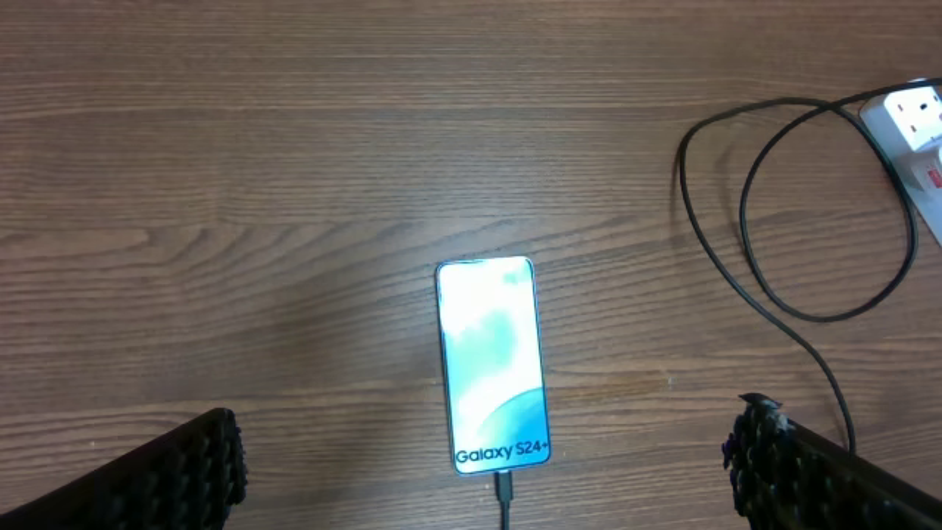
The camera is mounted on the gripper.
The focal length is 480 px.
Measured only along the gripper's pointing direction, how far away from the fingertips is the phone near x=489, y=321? around 23.8 cm
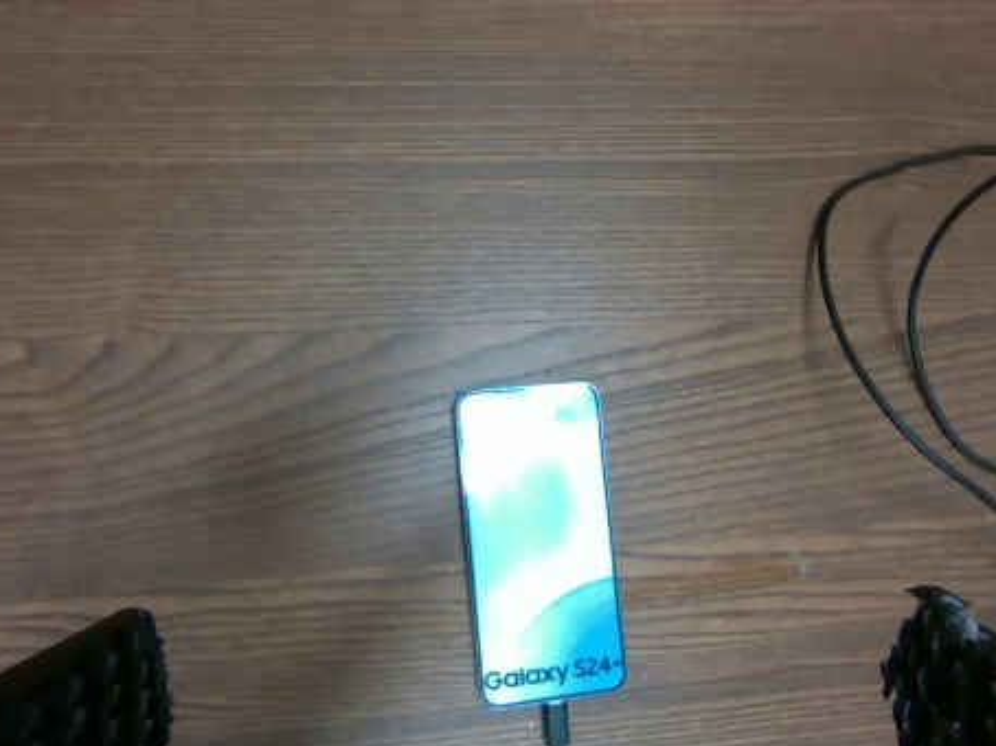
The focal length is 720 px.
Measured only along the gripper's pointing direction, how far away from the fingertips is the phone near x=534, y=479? around 23.8 cm
